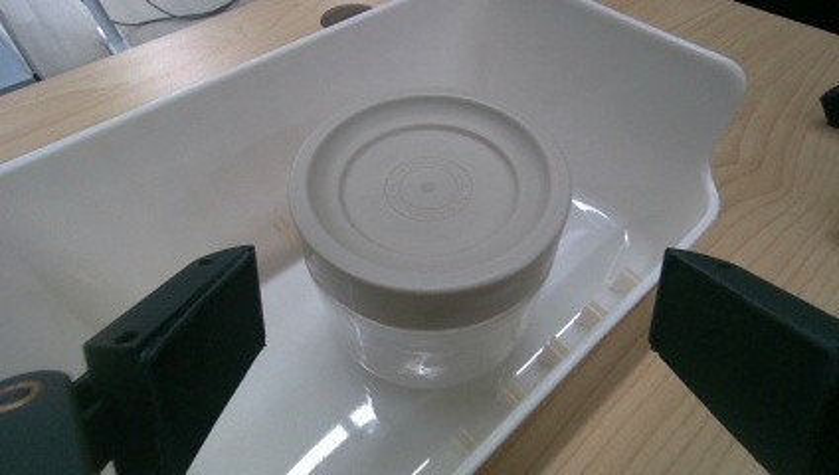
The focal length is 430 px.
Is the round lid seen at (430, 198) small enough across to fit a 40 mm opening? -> no
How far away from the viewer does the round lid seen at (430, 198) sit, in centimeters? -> That's 12.1 cm.
